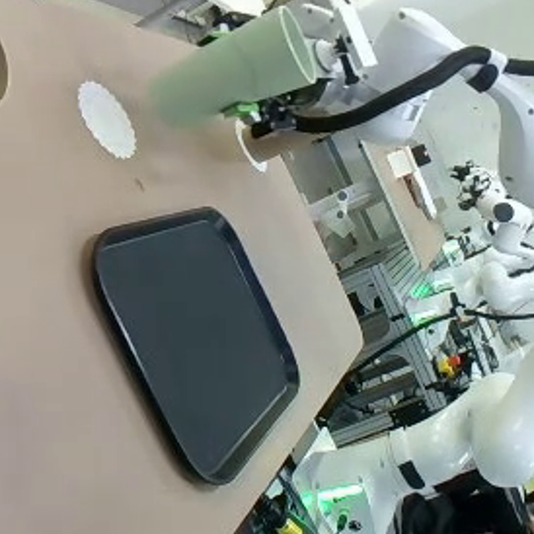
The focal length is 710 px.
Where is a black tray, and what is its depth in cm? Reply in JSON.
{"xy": [188, 308], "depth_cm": 73.6}
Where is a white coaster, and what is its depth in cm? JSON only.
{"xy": [106, 117], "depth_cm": 72.7}
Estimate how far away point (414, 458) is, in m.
1.140
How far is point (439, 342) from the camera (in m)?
2.851
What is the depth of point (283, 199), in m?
1.185
